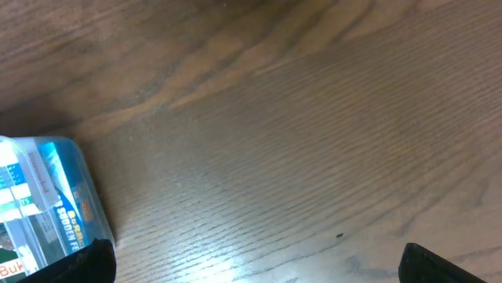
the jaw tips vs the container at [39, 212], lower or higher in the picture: lower
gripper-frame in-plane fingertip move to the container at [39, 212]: left: 14.7 cm, down: 4.2 cm
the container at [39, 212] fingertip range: 17.7 cm
